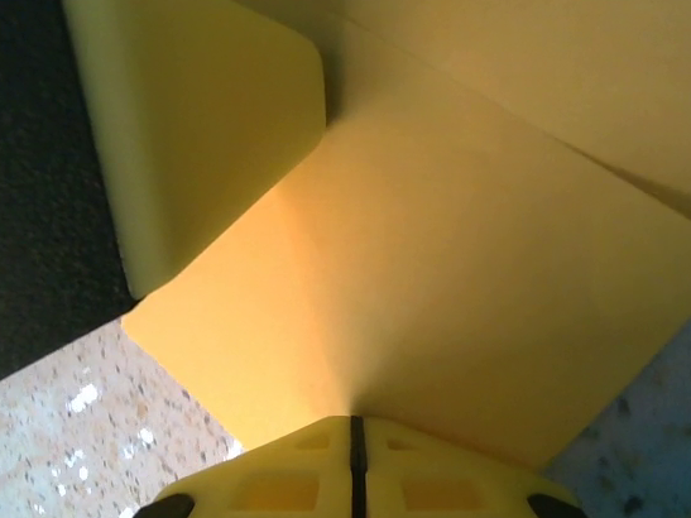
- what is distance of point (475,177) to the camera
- In this image, the depth of point (475,177) is roughly 7.0 cm.
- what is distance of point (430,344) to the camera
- In this image, the depth of point (430,344) is roughly 8.0 cm.
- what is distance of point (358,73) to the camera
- In this image, the depth of point (358,73) is roughly 7.6 cm.
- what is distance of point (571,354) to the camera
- In this image, the depth of point (571,354) is roughly 6.8 cm.
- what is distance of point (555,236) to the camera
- In this image, the depth of point (555,236) is roughly 6.5 cm.
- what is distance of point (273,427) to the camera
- In this image, the depth of point (273,427) is roughly 10.8 cm.
